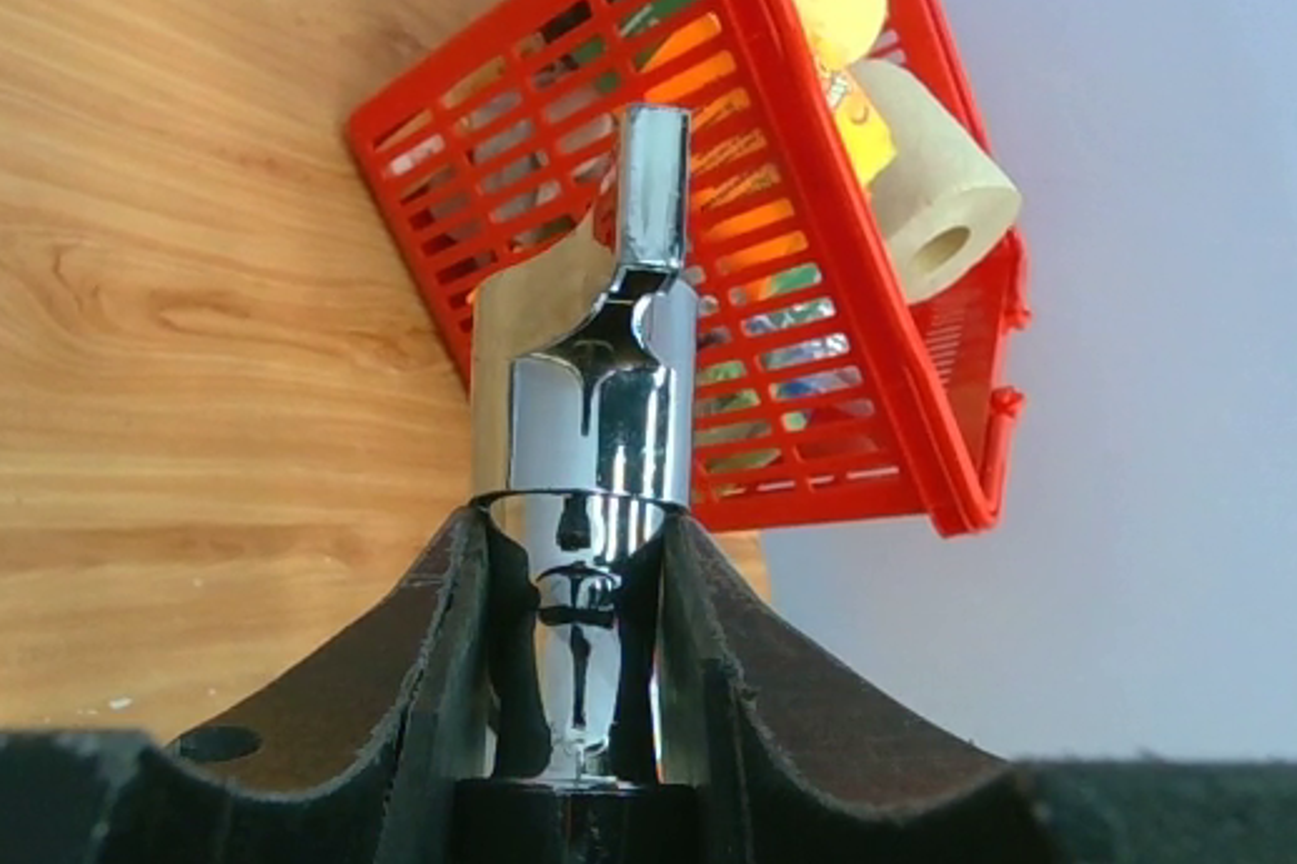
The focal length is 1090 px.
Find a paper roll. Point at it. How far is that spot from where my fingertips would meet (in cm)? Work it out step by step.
Where the fingertips would meet: pixel (579, 530), depth ≈ 14.9 cm
Paper roll: pixel (942, 191), depth ≈ 57.5 cm
Ahead = object depth - fingertip depth = 57.5 - 14.9 = 42.6 cm
Right of the fingertips ≈ 18.9 cm
Down from the fingertips ≈ -13.0 cm
Distance = √(ahead² + right² + down²) = √(42.6² + 18.9² + (-13.0)²) = 48.4 cm
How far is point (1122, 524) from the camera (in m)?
0.788
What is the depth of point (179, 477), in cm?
41.0
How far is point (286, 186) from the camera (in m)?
0.506
